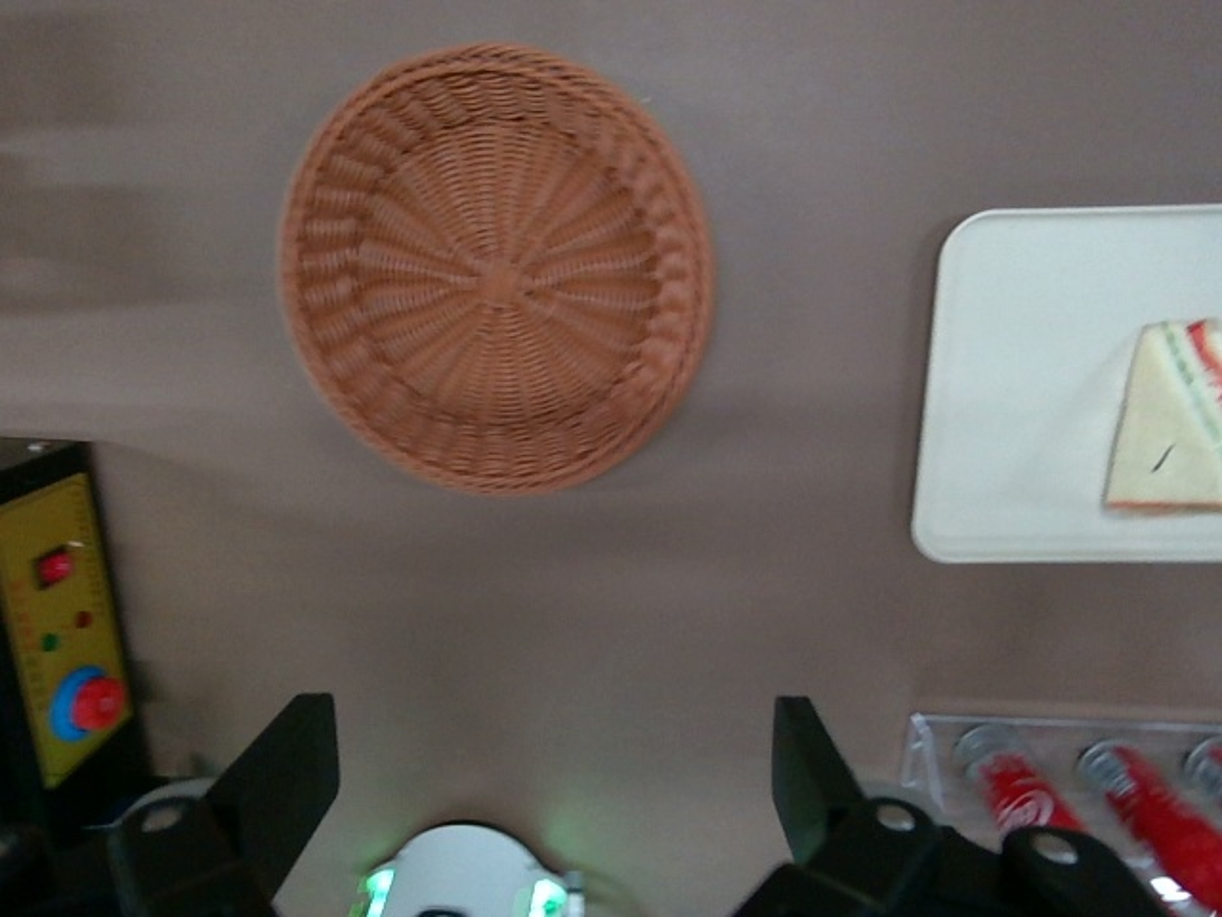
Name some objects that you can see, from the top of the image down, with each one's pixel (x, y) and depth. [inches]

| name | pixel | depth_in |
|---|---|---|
| round wicker basket | [497, 264] | 20.9 |
| white rectangular tray | [1039, 318] | 21.2 |
| yellow black control box | [75, 751] | 23.2 |
| red soda can | [995, 757] | 24.2 |
| clear plastic container | [930, 767] | 25.4 |
| red soda can | [1188, 849] | 20.8 |

